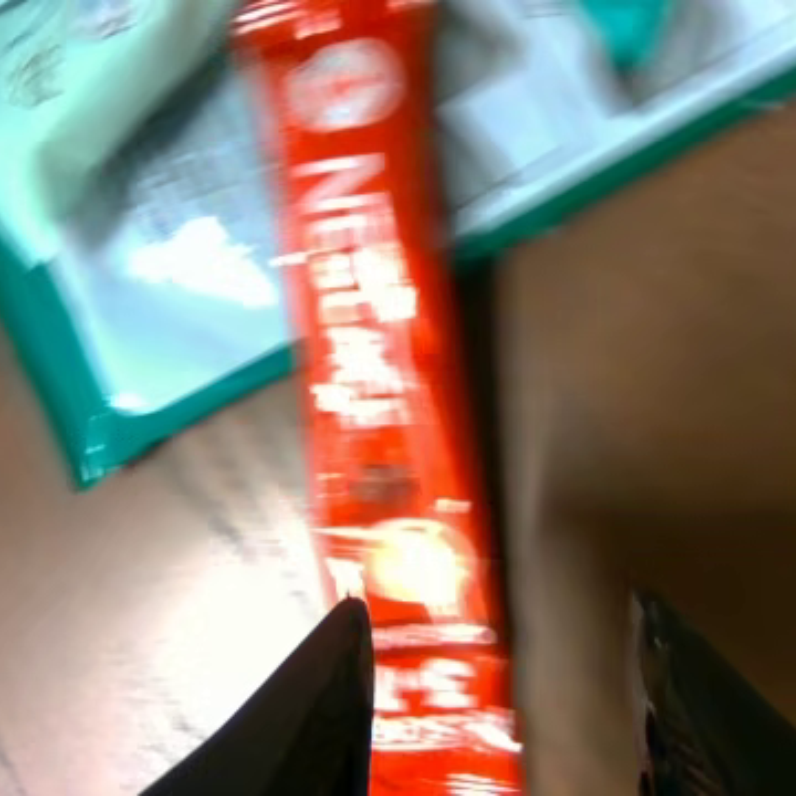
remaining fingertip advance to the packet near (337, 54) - 61 millimetres.
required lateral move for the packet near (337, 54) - Left.
